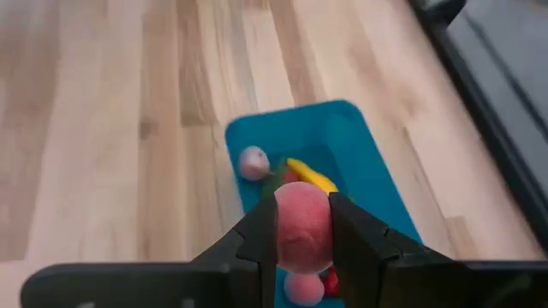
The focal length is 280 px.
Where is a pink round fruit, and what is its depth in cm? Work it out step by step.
Position in the image: (305, 252)
Endpoints: (301, 181), (306, 273)
Size in the image = √((306 - 301)² + (273 - 181)²) = 92 px
Real size ≈ 3.2 cm
Depth = focal length × real size / size in the image = 280 × 3.2 / 92 = 9.7 cm
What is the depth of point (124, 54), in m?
0.339
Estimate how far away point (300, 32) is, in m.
0.395
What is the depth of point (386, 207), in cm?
23.9
